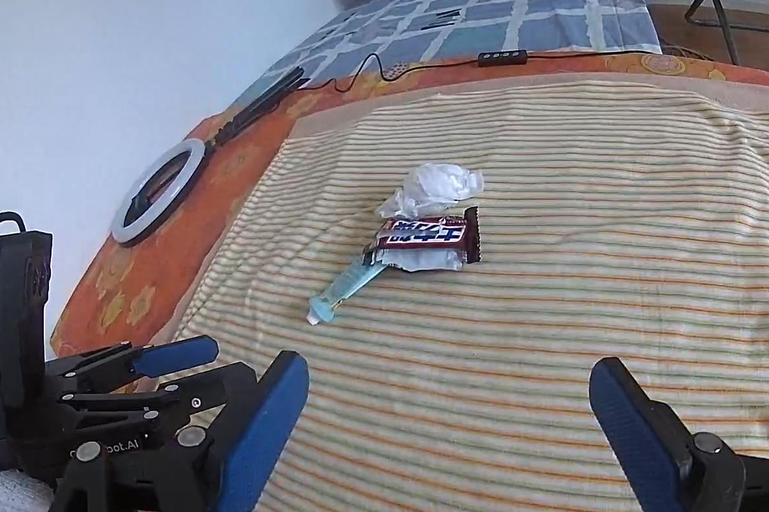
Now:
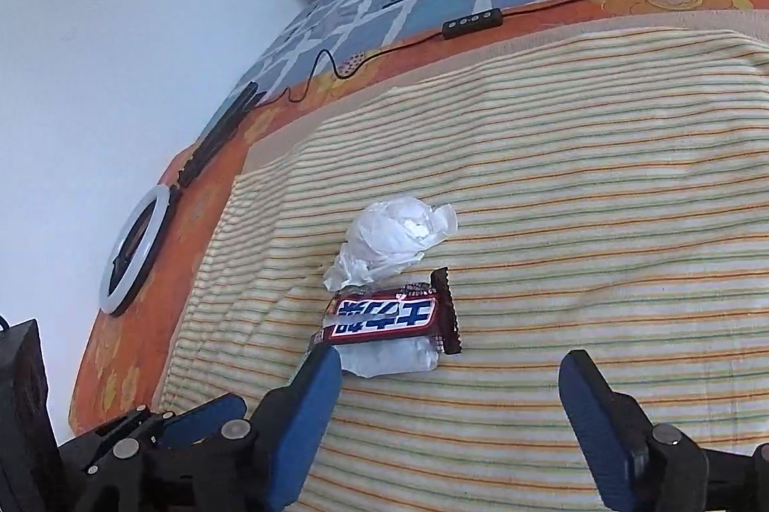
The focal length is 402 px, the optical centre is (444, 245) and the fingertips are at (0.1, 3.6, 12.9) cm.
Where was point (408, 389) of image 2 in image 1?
[435, 286]
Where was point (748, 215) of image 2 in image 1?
[679, 204]
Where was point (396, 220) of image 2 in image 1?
[445, 174]
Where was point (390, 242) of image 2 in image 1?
[438, 188]
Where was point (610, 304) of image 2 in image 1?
[581, 242]
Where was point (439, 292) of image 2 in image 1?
[469, 222]
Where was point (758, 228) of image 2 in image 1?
[684, 213]
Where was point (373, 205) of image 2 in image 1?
[426, 164]
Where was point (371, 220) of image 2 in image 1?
[426, 172]
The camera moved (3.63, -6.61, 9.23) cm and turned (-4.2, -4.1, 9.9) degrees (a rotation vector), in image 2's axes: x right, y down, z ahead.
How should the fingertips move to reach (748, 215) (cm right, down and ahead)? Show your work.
Same point in image 1: (679, 204)
Lens distortion: too large to triangulate
Depth ≈ 15.6 cm
Right of the camera ≈ 15.0 cm
Down from the camera ≈ -1.5 cm
From the fingertips = (right, down, depth) - fingertips = (15.0, -1.5, 15.6) - (0.1, 3.6, 12.9) = (14.9, -5.1, 2.7) cm
Between the fingers? no
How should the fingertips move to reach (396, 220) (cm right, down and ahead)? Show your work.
Same point in image 1: (445, 174)
Lens distortion: small
With the camera's turn undone = (445, 174) rotated by (4.2, 4.1, -9.9) degrees = (459, 142)
Parallax in y = 142 - 220 = -78 px
Pixels from centre = 142 - 245 = -103 px
Depth = (focal length × move down - pixels from centre × move ahead) / parallax = (402 × (-6.61) - (-103) × 9.23) / (-78) = (-2657.22 - (-950.69)) / (-78) = -1706.53 / (-78) = 21.9 cm
Right of the camera = (x - centre x) × depth / focal length = (396 - 444) × 21.9 / 402 = -2.6 cm
Down from the camera = (y - centre y) × depth / focal length = (220 - 245) × 21.9 / 402 = -1.4 cm
From the fingertips = (right, down, depth) - fingertips = (-2.6, -1.4, 21.9) - (0.1, 3.6, 12.9) = (-2.7, -5.0, 9.0) cm
Between the fingers? no
